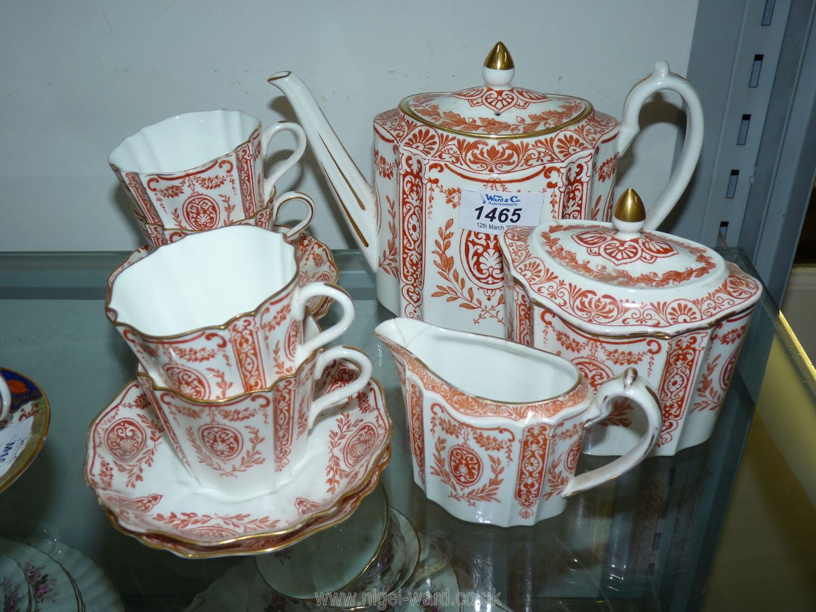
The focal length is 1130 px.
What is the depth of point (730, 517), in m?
0.587
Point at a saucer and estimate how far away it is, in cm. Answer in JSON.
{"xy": [212, 513], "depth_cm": 52.7}
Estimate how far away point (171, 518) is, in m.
0.518
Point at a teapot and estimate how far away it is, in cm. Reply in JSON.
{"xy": [480, 183], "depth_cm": 59.1}
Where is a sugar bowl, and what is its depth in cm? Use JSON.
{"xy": [632, 317], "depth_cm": 52.5}
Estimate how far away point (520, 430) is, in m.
0.504
